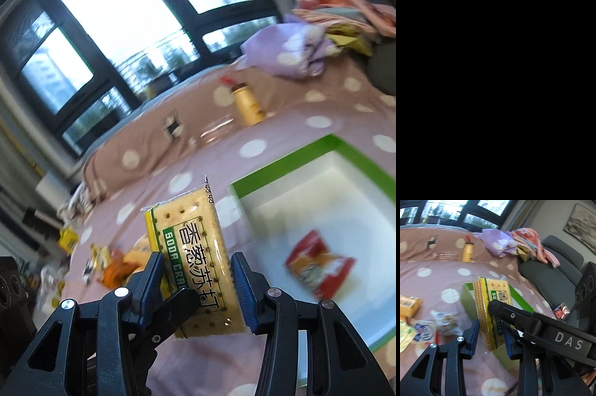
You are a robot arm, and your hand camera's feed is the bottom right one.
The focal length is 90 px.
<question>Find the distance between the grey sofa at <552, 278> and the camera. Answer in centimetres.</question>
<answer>72.1 cm</answer>
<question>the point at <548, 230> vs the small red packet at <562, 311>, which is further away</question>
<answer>the point at <548, 230></answer>
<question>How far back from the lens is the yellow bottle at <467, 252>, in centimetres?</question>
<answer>51.0 cm</answer>
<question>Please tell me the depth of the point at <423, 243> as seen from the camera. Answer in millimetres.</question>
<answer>326 mm</answer>
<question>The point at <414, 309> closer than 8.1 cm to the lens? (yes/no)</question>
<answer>no</answer>
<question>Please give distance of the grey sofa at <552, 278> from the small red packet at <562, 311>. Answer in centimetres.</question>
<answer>31.3 cm</answer>
